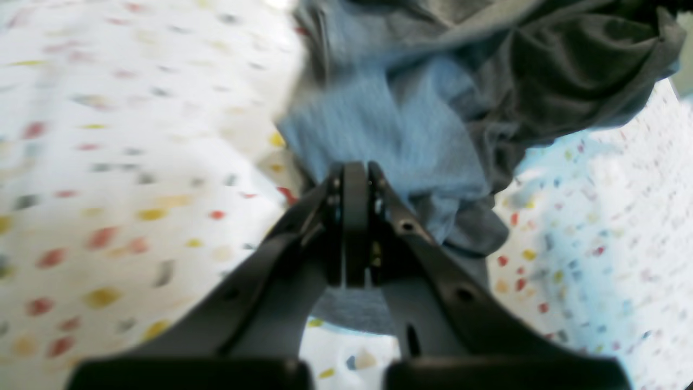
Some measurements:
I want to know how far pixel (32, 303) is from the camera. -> 6.0 in
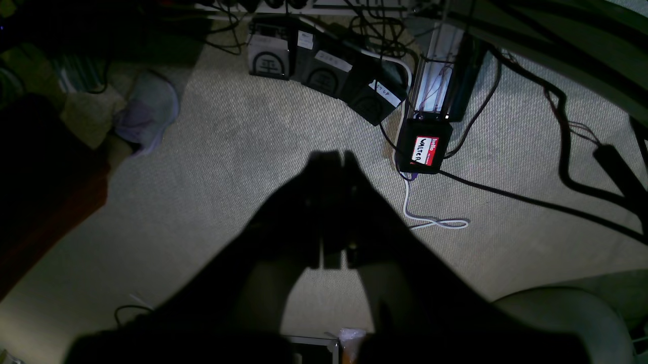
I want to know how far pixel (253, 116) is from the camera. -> 25.3 in
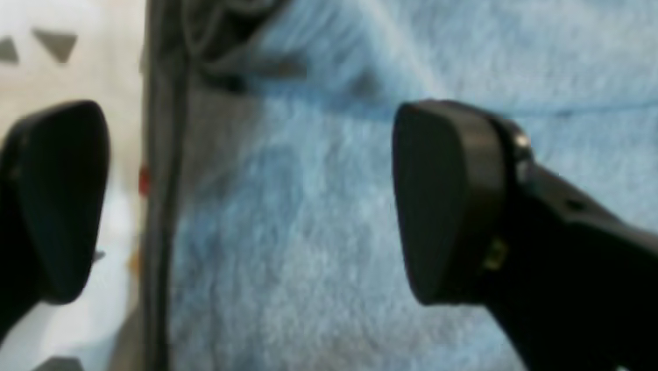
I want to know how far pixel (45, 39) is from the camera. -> 4.3 in
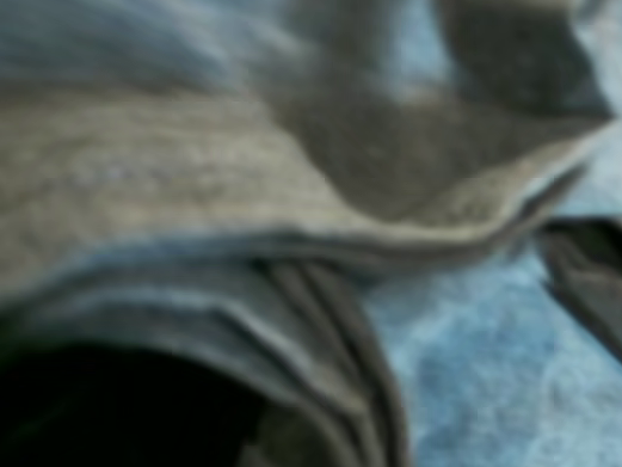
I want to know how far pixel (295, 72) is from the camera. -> 4.7 in
